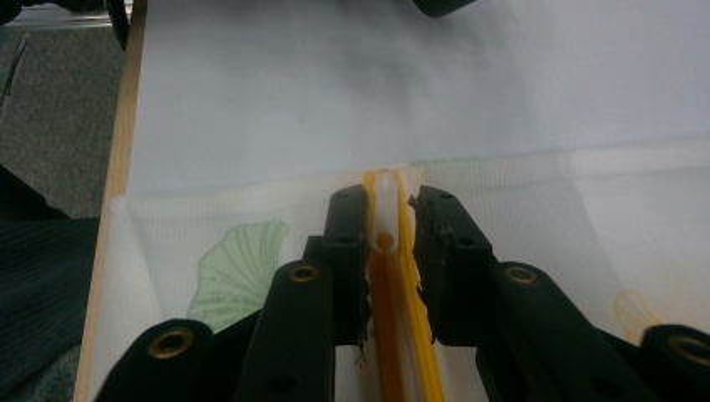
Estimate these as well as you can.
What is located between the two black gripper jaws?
An orange and yellow strip
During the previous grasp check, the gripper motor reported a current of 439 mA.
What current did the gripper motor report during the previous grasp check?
The gripper motor reported a current of 439 mA.
Looking at this photo, what's the depth of the spot at pixel <419, 364>? No need to be exact.
Roughly 4 inches.
Work out how far the spot at pixel <647, 173> is from the camera's viewpoint. No need to be exact.
Roughly 5 inches.
For this image, determine the depth of the orange zipper tape near <394, 334>. No need to be exact.
Roughly 4 inches.
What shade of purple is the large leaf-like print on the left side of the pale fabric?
The leaf-like print on the left is green, not purple.
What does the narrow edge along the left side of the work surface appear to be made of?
The edge appears to be made of wood.
